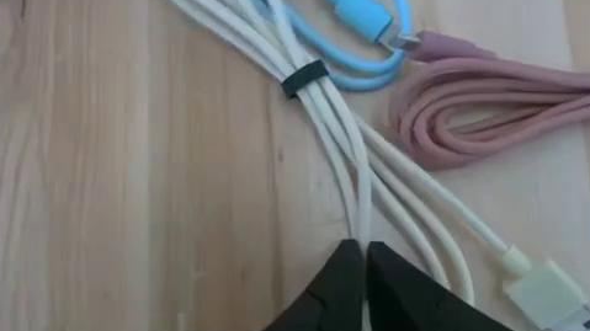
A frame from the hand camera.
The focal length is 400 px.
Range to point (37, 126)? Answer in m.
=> ~0.118 m
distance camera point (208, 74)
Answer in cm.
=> ~12.2 cm
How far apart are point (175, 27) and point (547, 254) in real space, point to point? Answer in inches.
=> ~5.1 in
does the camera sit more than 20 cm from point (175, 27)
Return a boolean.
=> false
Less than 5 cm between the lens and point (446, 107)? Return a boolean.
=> false
